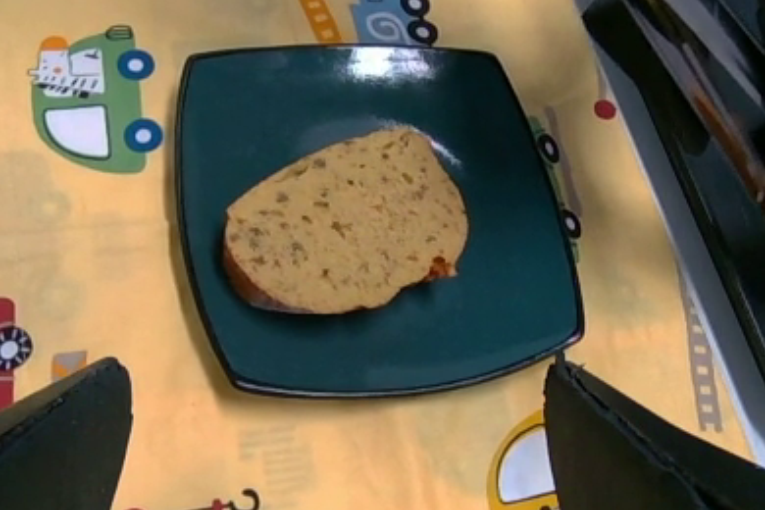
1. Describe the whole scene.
A slice of bread or loaf cake with a speckled, light brown face rests on a dark teal, square plate with rounded sides. The plate sits on a yellow-orange cloth printed with cartoon vehicles. Two dark gripper fingers reach in from the lower corners, and a dark, shiny object runs along the right side.
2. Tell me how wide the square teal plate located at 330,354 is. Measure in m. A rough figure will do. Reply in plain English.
That'd be about 0.18 m.
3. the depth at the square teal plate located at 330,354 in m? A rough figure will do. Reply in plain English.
0.33 m from the camera.
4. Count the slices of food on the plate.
There is one slice on the plate.
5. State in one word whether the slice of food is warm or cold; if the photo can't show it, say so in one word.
Unknown
